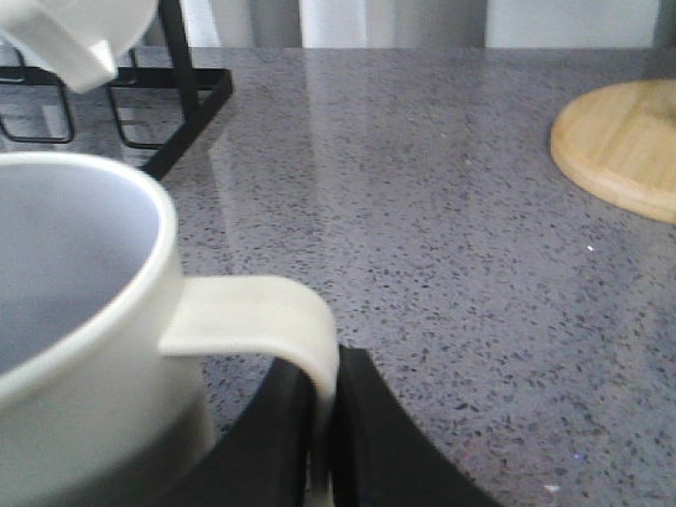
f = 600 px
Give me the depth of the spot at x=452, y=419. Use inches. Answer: 7.1 inches or so.
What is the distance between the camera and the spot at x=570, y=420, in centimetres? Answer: Around 17.6 centimetres.
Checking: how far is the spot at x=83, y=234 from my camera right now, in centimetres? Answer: 13.2 centimetres from the camera.
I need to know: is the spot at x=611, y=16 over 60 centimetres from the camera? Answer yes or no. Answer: No
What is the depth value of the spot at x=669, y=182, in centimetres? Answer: About 25.1 centimetres.
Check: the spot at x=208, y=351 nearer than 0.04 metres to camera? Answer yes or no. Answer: No
